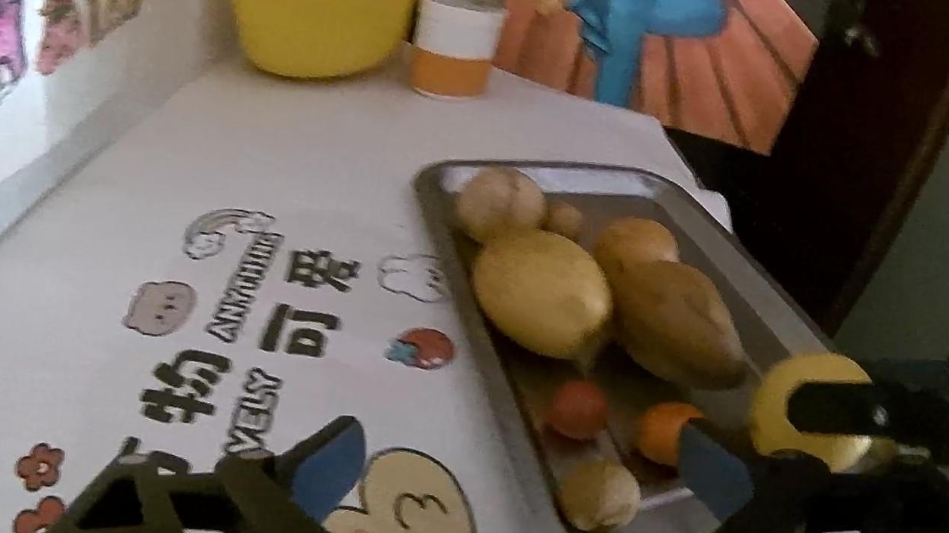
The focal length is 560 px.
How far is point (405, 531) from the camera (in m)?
0.172
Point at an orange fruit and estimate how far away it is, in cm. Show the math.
Pixel: (661, 424)
Endpoints: (648, 458), (680, 402)
Span in the image = √((680 - 648)² + (458 - 402)²) = 64 px
Real span ≈ 2.5 cm
Distance = focal length × real span / span in the image = 560 × 2.5 / 64 = 21.9 cm
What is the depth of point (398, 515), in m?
0.176
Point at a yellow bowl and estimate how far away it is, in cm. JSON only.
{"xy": [291, 35], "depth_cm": 40.8}
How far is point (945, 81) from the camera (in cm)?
62.9
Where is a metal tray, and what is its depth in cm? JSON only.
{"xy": [518, 379], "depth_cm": 23.9}
